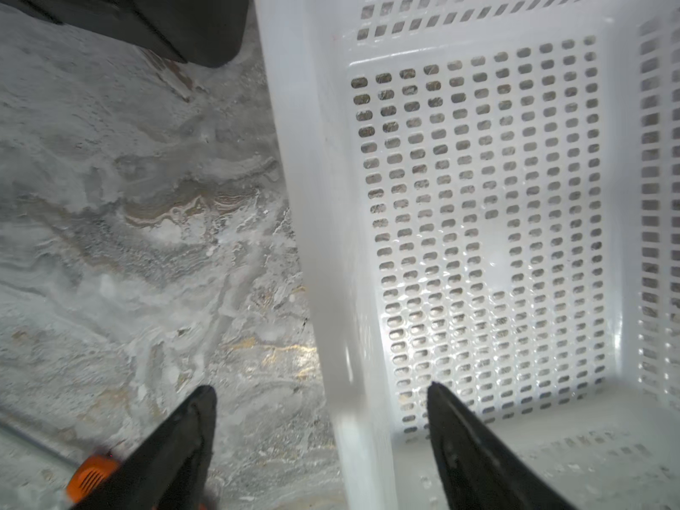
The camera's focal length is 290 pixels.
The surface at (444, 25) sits 7 in from the camera.
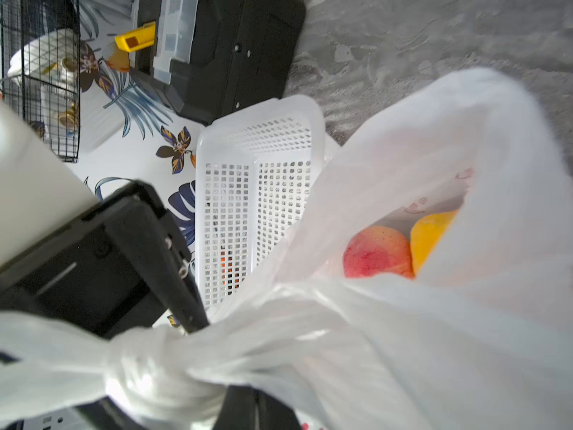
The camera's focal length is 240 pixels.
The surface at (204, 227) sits 16 in from the camera.
